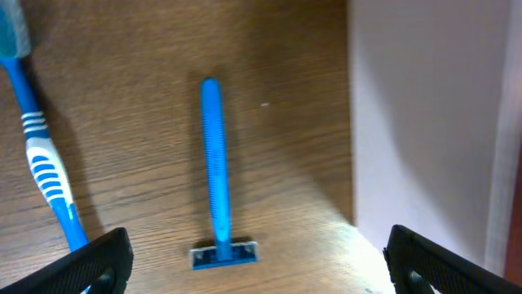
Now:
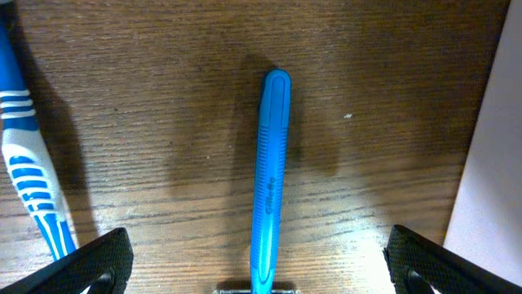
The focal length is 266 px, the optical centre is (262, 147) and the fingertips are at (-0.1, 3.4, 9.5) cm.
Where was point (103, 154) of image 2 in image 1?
[96, 152]
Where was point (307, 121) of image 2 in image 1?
[237, 111]
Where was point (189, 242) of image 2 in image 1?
[167, 212]
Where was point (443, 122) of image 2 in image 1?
[331, 102]
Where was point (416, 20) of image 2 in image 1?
[295, 37]
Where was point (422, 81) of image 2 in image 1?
[309, 75]
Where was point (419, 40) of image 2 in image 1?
[300, 49]
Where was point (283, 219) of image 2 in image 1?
[232, 188]
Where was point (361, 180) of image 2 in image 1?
[285, 150]
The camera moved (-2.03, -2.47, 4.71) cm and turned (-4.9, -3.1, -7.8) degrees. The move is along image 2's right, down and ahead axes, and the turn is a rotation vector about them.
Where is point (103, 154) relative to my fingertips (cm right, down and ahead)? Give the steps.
Same point in image 1: (96, 152)
Lens distortion: small
Without the rotation = (96, 152) rotated by (4.9, 3.1, 7.8) degrees = (117, 108)
Shift in y = 108 - 154 = -46 px
Pixels from centre = 108 - 147 = -39 px
Depth = (focal length * move down - pixels from centre * move ahead) / shift = (266 * (-2.47) - (-39) * 4.71) / (-46) = (-657.02 - (-183.69)) / (-46) = -473.33 / (-46) = 10.3 cm
Right of the camera = (x - centre x) * depth / focal length = (103 - 262) * 10.3 / 266 = -6.2 cm
Down from the camera = (y - centre y) * depth / focal length = (154 - 147) * 10.3 / 266 = 0.3 cm
From the fingertips = (right, down, depth) - fingertips = (-6.2, 0.3, 10.3) - (-0.1, 3.4, 9.5) = (-6.1, -3.1, 0.8) cm
Would closing now pinch that exact spot? no
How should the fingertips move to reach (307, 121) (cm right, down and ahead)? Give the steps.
Same point in image 1: (237, 111)
Lens distortion: small
Without the rotation = (237, 111) rotated by (4.9, 3.1, 7.8) degrees = (258, 86)
Shift in x = 258 - 307 = -49 px
Pixels from centre = 258 - 262 = -4 px
Depth = (focal length * move right - pixels from centre * move ahead) / shift = (266 * (-2.03) - (-4) * 4.71) / (-49) = (-539.98 - (-18.84)) / (-49) = -521.14 / (-49) = 10.6 cm
Right of the camera = (x - centre x) * depth / focal length = (307 - 262) * 10.6 / 266 = 1.8 cm
Down from the camera = (y - centre y) * depth / focal length = (121 - 147) * 10.6 / 266 = -1.0 cm
From the fingertips = (right, down, depth) - fingertips = (1.8, -1.0, 10.6) - (-0.1, 3.4, 9.5) = (1.9, -4.4, 1.1) cm
Would closing now pinch that exact spot? no
